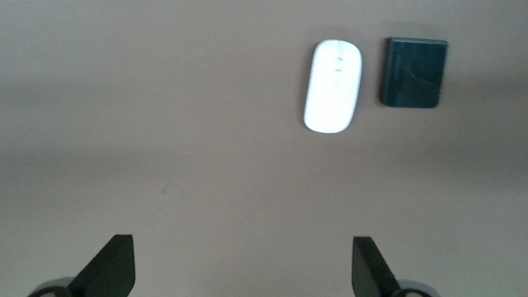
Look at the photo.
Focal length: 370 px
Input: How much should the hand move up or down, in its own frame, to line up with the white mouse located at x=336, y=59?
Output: 10.4 centimetres up
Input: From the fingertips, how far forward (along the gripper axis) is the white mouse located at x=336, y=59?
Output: 27.4 centimetres
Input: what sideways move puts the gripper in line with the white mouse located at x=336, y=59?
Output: 9.1 centimetres right
